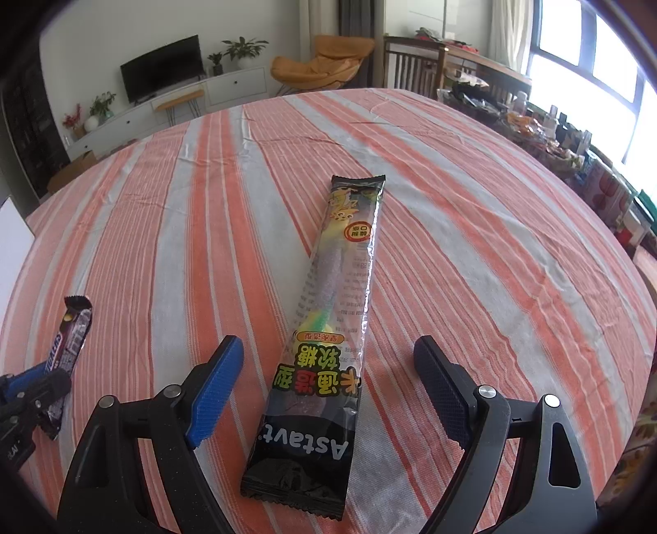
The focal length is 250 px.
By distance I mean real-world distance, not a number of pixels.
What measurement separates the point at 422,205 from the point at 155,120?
279.5cm

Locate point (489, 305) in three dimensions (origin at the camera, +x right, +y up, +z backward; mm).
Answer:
(100, -20, -130)

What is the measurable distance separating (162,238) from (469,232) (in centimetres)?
24.0

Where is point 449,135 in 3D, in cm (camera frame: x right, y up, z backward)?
(17.8, 19.6, -29.4)

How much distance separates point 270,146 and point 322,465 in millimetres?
288

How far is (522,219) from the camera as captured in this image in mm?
181

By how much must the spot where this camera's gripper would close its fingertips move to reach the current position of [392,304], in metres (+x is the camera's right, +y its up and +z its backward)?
(0.036, 0.019, -0.005)

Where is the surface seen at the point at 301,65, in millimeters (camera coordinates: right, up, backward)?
(-190, 1675, -1550)

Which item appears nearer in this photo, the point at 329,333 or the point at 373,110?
the point at 329,333

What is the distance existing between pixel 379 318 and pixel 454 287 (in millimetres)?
53

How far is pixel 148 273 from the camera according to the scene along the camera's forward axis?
0.151 meters

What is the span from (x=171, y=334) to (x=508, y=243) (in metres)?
0.243

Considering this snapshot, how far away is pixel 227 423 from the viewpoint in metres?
0.096

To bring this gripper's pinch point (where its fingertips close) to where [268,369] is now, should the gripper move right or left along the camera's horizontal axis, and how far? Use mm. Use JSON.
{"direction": "left", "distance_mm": 28}

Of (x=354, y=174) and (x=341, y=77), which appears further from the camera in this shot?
(x=341, y=77)

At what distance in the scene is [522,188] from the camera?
21.7cm

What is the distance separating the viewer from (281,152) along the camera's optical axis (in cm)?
24.9

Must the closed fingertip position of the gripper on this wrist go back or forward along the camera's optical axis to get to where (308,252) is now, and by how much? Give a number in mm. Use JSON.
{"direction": "forward", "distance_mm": 29}

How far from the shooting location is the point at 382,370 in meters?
0.112

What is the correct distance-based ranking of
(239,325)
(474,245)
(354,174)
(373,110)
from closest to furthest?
(239,325) < (474,245) < (354,174) < (373,110)

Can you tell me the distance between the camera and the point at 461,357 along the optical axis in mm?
112

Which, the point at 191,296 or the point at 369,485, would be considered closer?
the point at 369,485

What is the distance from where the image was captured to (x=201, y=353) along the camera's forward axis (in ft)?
0.385

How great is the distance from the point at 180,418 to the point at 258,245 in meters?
0.121

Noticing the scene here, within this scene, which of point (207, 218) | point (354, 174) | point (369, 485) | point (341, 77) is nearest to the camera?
point (369, 485)

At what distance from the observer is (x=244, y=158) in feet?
0.798

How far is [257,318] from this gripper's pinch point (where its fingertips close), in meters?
0.039
